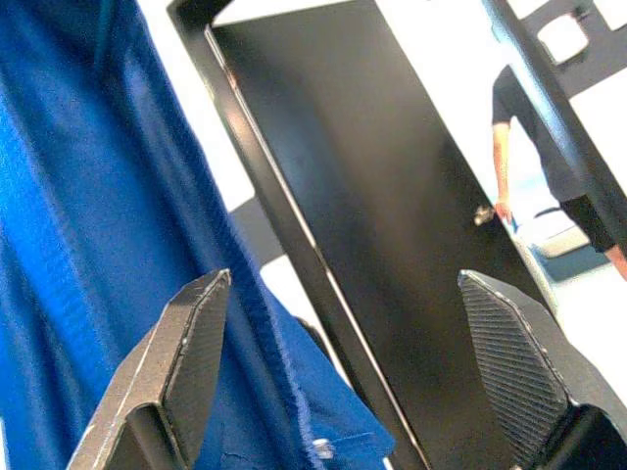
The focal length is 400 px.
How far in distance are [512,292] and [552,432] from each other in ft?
0.101

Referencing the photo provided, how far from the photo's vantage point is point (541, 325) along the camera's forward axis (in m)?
0.080

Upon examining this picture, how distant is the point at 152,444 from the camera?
7.0cm

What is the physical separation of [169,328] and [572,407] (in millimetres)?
76

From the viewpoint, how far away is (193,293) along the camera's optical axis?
0.095m

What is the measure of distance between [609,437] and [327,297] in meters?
0.966

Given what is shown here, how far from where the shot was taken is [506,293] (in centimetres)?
9.2

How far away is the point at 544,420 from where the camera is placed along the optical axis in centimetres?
7.2

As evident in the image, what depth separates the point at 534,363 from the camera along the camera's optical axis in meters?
0.075

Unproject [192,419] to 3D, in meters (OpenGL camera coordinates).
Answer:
(-0.025, -0.039, -0.079)

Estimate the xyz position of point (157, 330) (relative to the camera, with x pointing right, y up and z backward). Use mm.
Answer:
(-33, -21, -82)

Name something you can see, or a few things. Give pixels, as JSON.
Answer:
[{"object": "dark door", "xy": [372, 225]}, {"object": "person", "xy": [530, 119]}]

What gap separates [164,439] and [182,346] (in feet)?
0.054

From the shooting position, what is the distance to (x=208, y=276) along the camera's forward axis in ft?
0.357

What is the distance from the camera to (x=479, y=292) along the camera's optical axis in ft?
0.332
